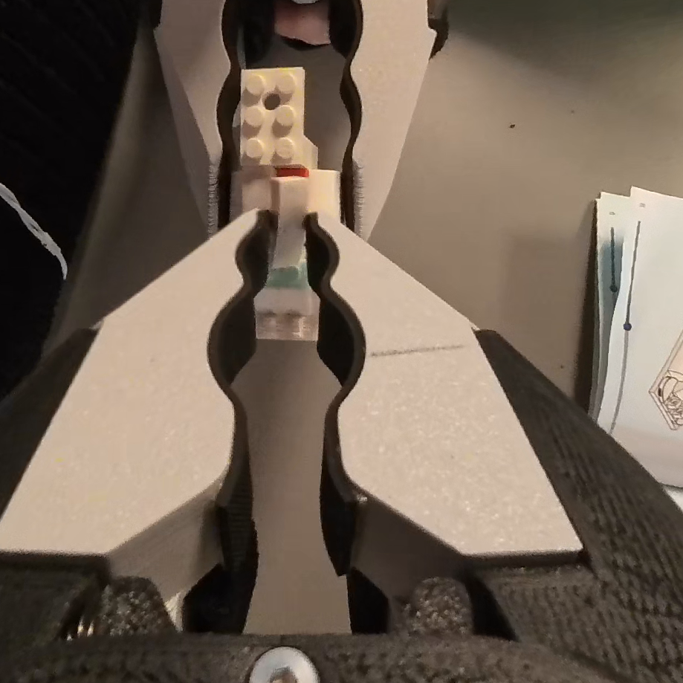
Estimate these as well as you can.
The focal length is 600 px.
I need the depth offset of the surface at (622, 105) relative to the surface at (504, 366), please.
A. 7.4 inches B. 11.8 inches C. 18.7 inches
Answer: A.
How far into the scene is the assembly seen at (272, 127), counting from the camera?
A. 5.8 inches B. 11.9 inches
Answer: A.
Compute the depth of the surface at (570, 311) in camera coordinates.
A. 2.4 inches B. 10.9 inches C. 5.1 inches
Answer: B.
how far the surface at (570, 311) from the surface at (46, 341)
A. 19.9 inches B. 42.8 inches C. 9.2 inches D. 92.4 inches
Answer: C.
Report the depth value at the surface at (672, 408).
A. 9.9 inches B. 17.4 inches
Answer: A.
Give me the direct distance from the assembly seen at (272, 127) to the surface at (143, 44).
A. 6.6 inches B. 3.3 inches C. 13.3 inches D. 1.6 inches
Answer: A.
